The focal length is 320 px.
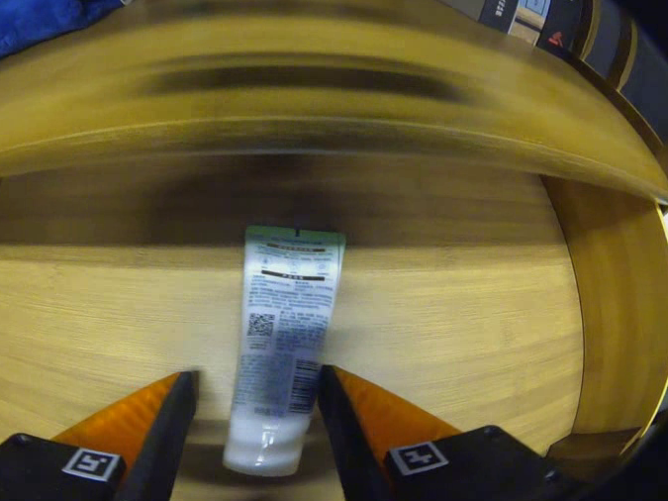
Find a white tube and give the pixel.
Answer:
(286, 317)

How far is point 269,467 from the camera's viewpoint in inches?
4.78

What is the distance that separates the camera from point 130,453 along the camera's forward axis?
0.064 m

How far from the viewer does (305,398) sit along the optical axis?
0.143 metres

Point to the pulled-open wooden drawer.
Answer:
[58, 327]

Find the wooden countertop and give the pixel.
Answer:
(246, 109)

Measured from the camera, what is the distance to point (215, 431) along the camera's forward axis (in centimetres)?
13.8

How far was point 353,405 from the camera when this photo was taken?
0.115 m

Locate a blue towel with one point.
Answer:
(38, 11)

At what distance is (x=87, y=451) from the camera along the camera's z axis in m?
0.053
